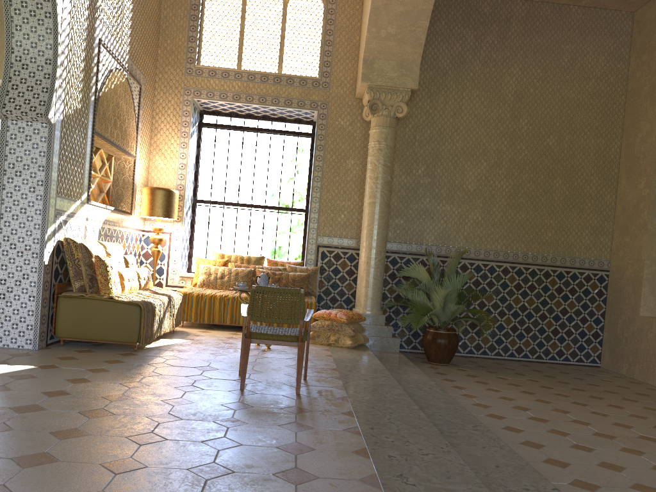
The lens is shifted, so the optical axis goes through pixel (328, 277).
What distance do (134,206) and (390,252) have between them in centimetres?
568

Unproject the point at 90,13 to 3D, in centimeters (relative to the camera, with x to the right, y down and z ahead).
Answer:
(-366, -405, 871)

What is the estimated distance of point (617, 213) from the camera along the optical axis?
13.2 m

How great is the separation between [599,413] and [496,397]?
1.50 meters

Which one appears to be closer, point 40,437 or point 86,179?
point 40,437

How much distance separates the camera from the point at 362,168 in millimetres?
12978

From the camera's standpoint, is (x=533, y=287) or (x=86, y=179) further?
(x=533, y=287)

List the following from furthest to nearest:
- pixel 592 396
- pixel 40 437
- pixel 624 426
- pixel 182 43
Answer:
pixel 182 43 → pixel 592 396 → pixel 624 426 → pixel 40 437

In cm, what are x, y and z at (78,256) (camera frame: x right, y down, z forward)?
(-371, -31, 844)

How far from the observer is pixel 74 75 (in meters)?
8.34

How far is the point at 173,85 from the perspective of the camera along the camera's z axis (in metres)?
12.7

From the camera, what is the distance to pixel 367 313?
12095 mm

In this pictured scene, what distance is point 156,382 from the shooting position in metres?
6.53

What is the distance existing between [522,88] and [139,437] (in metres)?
11.9

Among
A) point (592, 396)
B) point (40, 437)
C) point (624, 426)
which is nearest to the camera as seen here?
point (40, 437)

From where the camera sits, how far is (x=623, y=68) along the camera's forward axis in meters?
13.3

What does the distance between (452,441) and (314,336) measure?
518 centimetres

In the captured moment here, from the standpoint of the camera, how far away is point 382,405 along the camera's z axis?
634 centimetres

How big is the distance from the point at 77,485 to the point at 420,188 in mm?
10749

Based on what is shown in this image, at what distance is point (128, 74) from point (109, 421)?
800 centimetres

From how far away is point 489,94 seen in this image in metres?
13.1

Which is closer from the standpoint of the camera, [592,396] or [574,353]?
[592,396]

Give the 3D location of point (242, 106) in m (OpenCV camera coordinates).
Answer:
(-1.96, -3.93, 12.99)
